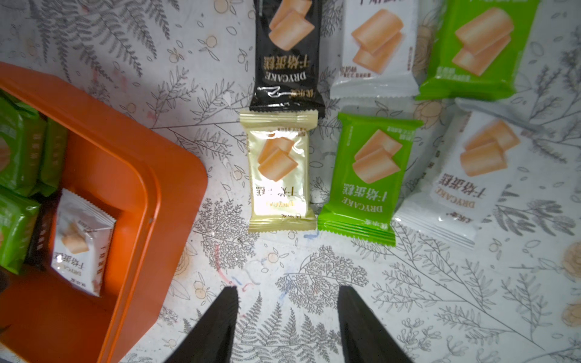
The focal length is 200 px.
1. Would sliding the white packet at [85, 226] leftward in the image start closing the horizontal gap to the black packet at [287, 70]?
No.
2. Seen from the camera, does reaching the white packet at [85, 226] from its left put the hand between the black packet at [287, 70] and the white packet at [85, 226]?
No.
